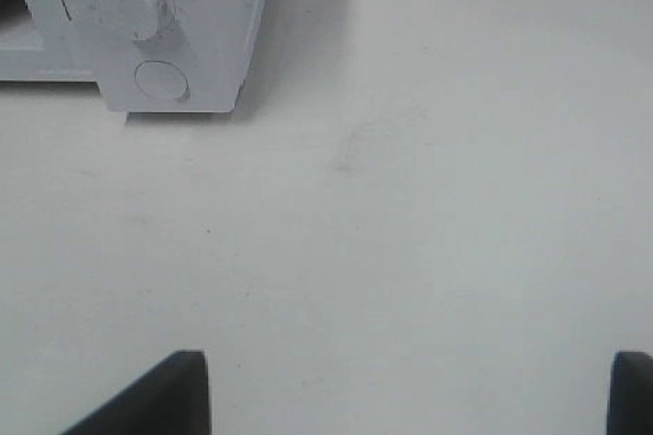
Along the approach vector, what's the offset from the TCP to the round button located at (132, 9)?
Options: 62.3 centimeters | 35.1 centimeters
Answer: 35.1 centimeters
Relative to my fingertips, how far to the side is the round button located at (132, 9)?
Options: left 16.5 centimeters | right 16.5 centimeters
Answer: left 16.5 centimeters
